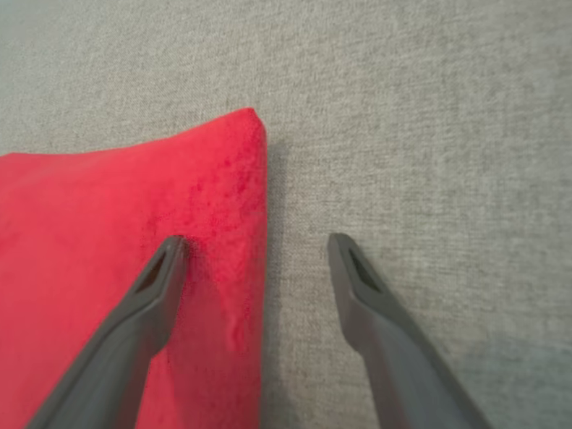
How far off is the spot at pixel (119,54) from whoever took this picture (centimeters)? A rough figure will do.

18

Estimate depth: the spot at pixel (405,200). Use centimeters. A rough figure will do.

10

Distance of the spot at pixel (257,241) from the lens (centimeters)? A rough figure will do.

11

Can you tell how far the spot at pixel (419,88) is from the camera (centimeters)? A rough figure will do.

11

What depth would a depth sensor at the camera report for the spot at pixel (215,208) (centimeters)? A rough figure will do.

11

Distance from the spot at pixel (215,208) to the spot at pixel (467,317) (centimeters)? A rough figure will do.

7

